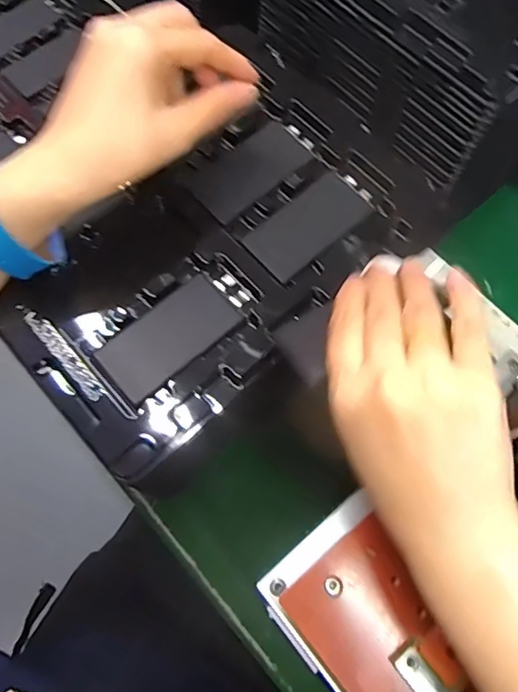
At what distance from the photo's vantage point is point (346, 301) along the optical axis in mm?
267

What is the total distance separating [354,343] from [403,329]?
2.3 centimetres

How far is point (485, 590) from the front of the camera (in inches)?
8.30

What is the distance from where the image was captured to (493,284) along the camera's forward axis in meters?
0.48

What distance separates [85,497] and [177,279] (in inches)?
23.88

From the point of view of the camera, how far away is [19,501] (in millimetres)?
795

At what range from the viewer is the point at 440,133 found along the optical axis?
0.37 metres

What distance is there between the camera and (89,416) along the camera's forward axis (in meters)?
0.30

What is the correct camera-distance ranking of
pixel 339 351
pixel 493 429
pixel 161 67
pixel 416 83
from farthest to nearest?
pixel 416 83, pixel 161 67, pixel 339 351, pixel 493 429

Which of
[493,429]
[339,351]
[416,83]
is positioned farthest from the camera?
[416,83]

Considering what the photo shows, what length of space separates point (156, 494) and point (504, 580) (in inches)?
10.83

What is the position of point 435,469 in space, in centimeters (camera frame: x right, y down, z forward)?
(7.1, 4.9, 21.4)

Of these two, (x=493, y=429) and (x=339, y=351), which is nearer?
(x=493, y=429)

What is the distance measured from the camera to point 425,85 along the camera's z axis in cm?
34.6

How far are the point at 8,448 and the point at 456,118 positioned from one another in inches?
28.09

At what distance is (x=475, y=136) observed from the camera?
13.85 inches

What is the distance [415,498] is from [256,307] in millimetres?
156

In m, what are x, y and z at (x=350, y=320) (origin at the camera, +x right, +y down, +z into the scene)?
(0.044, -0.012, 0.254)

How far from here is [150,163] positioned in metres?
0.29

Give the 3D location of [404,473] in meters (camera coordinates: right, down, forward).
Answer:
(0.060, 0.052, 0.218)

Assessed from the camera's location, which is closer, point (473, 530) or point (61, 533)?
point (473, 530)

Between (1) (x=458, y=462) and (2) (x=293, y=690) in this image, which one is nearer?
(1) (x=458, y=462)

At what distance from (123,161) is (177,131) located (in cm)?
3.4
